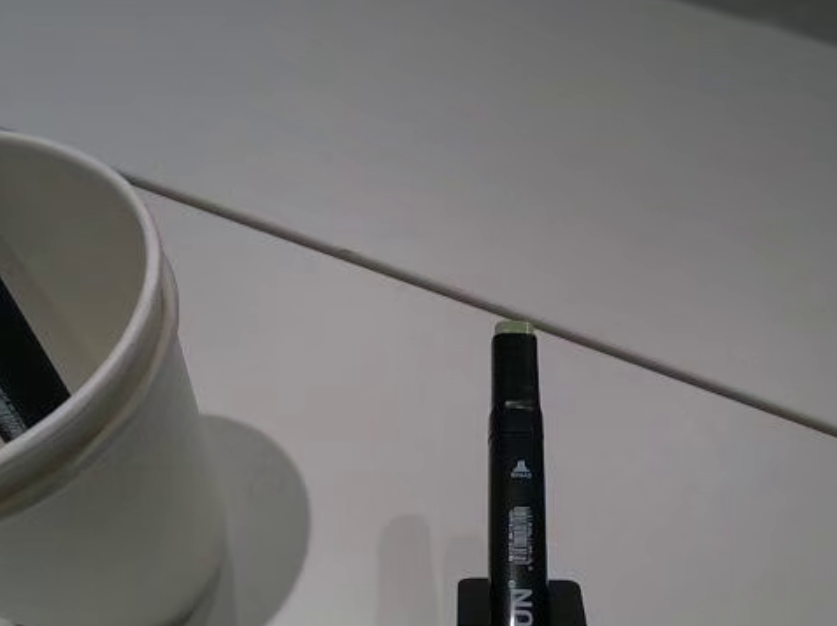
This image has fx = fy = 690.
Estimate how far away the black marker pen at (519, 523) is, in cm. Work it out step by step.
Real size ≈ 1.3 cm
Endpoints: (489, 523), (544, 523)
Apparent size = 544 - 489 = 55 px
Distance from the camera = focal length · real size / apparent size = 690 · 1.3 / 55 = 16.3 cm
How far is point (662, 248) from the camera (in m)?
0.332
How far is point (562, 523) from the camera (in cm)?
24.8
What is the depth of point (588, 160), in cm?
36.2
